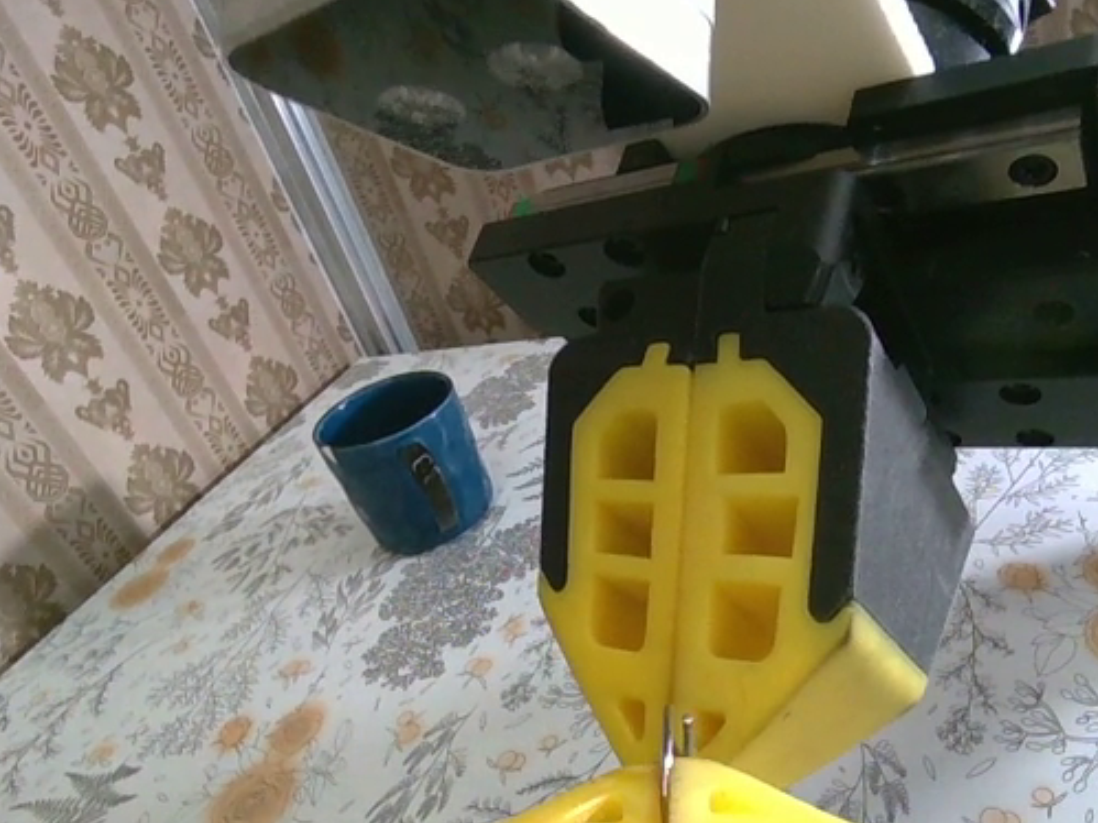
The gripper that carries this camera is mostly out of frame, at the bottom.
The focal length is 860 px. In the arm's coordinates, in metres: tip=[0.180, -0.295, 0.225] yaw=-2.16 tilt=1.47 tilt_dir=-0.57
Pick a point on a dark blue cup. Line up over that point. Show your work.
Dark blue cup: pixel (397, 443)
Where the gripper would land: below the picture
Gap right in the picture ≈ -0.183 m
Gap up in the picture ≈ 0.367 m
Picture right, in the arm's axes = (cos(yaw), sin(yaw)) = (cos(-2.16), sin(-2.16)) = (-0.556, -0.831)
Picture up, in the arm's axes = (-sin(yaw), cos(yaw)) = (0.831, -0.556)
Move = gap right × picture right + gap up × picture up = -0.183 × (-0.556, -0.831) + 0.367 × (0.831, -0.556) = (0.407, -0.052) m
New position = tip + move = (0.180, -0.295) + (0.407, -0.052) = (0.587, -0.347) m
Distance to move = √(0.407² + (-0.052)²) = 0.410 m
Lined up before moving (within 0.02 m)? 0.410 ≥ 0.02, so no
